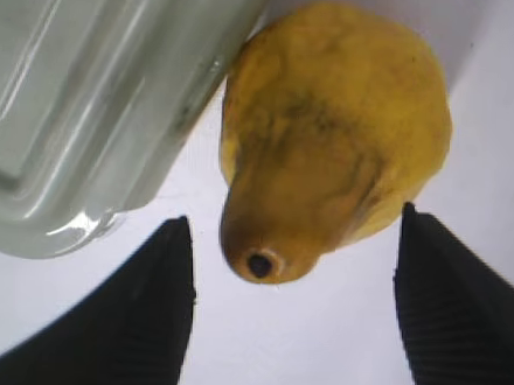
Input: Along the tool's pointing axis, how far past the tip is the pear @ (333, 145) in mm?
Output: 24 mm
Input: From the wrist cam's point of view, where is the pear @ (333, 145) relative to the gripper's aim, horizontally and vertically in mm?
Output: right 10 mm / up 13 mm
